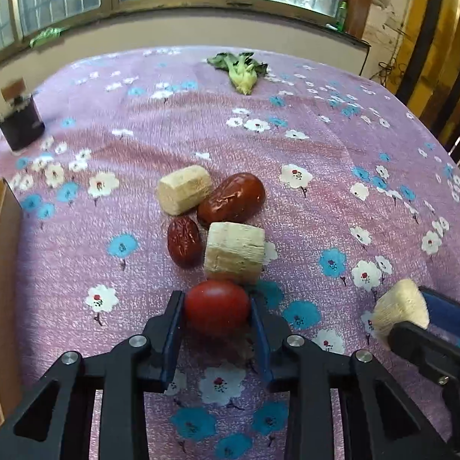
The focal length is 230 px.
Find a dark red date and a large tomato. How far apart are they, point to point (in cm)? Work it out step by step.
Dark red date: at (238, 197), depth ~ 14.0 cm
Large tomato: at (215, 306), depth ~ 10.3 cm
Offset across the image ~ 5.7 cm
Depth offset = 14.0 - 10.3 = 3.7 cm
Straight-line distance = sqrt(offset across the image**2 + depth offset**2) = sqrt(5.7**2 + 3.7**2) = 6.8 cm
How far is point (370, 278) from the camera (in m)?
0.140
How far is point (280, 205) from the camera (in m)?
0.165
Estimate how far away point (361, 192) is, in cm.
17.9
